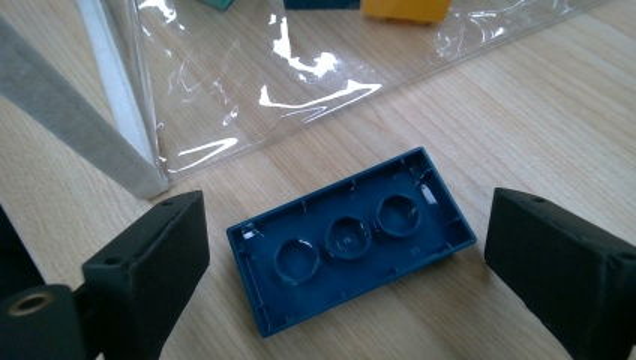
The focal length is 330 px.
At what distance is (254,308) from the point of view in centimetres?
8.9

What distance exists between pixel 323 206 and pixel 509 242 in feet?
0.164

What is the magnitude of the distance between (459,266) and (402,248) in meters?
0.021

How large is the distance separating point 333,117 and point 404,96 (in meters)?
0.027

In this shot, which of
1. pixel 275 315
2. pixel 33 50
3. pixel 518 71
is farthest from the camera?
pixel 518 71

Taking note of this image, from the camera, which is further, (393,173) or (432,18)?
(432,18)

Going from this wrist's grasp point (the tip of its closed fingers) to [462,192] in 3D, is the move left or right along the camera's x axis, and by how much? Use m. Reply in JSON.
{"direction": "right", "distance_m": 0.039}

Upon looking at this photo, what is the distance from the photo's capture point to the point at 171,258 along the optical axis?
6.8 centimetres

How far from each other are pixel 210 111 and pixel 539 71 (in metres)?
0.124

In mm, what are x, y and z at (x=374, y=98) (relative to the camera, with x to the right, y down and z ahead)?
(21, -30, 121)

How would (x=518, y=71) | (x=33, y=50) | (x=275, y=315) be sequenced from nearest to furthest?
(x=33, y=50) < (x=275, y=315) < (x=518, y=71)

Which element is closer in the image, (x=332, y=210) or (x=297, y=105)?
(x=332, y=210)

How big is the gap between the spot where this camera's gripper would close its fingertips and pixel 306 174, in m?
0.015

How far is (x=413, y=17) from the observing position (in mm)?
128

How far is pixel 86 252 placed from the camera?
110mm

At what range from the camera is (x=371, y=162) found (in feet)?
0.372

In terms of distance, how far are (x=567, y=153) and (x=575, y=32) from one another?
52mm

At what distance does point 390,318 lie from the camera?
3.82 inches

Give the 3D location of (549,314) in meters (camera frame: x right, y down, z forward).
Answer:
(0.048, 0.028, 0.067)

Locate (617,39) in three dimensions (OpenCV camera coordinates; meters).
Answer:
(0.113, -0.053, 0.123)

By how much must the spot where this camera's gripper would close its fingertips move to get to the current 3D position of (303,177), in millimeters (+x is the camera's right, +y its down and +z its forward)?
(-14, -7, 1)

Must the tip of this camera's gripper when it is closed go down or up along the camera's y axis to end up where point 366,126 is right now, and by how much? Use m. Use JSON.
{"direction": "up", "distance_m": 0.026}

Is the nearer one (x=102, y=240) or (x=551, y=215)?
(x=551, y=215)

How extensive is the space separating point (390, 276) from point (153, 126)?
10.1cm

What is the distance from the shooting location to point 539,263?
6.9 centimetres

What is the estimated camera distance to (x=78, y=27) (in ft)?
0.467

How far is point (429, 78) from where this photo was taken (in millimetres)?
122
